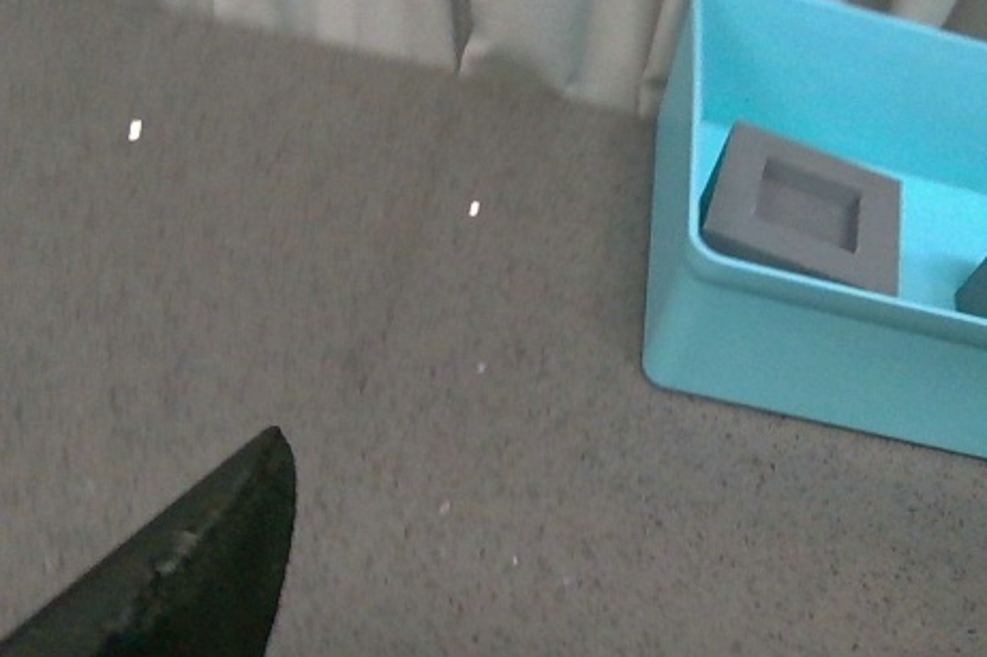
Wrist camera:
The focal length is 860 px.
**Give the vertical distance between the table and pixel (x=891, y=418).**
Its height is 22 millimeters.

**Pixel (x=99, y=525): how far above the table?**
Its height is 0 millimeters.

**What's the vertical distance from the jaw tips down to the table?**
I'd estimate 238 millimeters.

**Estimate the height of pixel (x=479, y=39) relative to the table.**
It's 35 millimeters up.

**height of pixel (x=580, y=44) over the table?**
Its height is 37 millimeters.

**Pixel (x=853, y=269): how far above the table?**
Its height is 86 millimeters.

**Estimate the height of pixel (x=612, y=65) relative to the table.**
It's 25 millimeters up.

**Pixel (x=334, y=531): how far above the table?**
It's 0 millimeters up.

